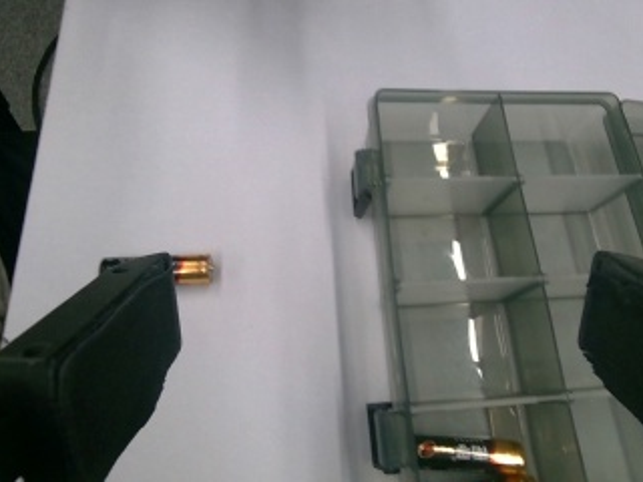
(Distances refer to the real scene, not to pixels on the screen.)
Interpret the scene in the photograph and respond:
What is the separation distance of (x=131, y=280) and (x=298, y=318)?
0.456 ft

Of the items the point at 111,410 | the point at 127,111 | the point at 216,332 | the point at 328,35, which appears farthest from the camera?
the point at 328,35

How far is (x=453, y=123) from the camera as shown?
23.5 cm

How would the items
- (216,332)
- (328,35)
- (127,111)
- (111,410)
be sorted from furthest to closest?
(328,35)
(127,111)
(216,332)
(111,410)

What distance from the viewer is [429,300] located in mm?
206

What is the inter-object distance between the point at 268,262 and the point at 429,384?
0.10m

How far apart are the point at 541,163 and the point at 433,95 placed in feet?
0.28

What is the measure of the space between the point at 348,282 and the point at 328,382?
50 mm

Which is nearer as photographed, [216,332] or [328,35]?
[216,332]

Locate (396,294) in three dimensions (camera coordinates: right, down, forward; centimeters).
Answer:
(3.1, 2.2, 17.8)

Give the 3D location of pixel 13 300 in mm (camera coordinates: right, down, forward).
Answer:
(-144, 28, 210)

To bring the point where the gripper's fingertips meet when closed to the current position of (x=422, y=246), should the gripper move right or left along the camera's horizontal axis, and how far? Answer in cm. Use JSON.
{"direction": "right", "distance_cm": 4.0}

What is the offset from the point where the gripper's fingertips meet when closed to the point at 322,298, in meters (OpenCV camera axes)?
(-0.013, 0.022, 0.106)

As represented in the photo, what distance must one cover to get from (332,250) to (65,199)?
139mm

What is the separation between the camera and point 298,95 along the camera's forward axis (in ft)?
0.84

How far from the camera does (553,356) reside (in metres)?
0.17

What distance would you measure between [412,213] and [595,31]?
0.657 ft

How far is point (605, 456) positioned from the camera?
198mm

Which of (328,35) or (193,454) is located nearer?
(193,454)

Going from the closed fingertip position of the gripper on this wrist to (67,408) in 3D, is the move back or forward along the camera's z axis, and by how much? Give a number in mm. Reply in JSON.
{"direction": "back", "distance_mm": 53}

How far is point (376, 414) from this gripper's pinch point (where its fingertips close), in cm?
9.3

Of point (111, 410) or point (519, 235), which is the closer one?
point (111, 410)

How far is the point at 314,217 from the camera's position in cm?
23.2

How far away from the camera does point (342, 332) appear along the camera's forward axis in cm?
21.2

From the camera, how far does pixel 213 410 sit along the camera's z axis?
19.7cm

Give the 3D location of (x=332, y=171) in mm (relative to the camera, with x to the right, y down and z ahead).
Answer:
(6, -38, 242)

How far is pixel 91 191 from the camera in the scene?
230 mm
